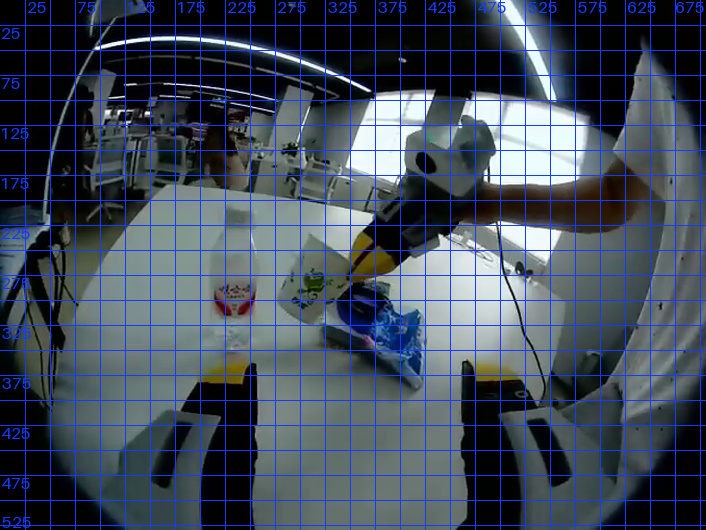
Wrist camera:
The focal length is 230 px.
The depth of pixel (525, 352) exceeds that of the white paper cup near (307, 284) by 23.2 cm.
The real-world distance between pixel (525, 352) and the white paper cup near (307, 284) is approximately 58.0 cm.
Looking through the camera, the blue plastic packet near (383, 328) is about 34.9 cm away.
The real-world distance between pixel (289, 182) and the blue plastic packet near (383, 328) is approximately 315.8 cm.
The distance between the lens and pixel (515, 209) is 23.4 cm.
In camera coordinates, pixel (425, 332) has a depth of 40.5 cm.
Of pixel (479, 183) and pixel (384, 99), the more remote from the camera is pixel (384, 99).
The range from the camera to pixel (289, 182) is 306.6 cm.
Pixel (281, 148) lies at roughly 332.4 cm from the camera.
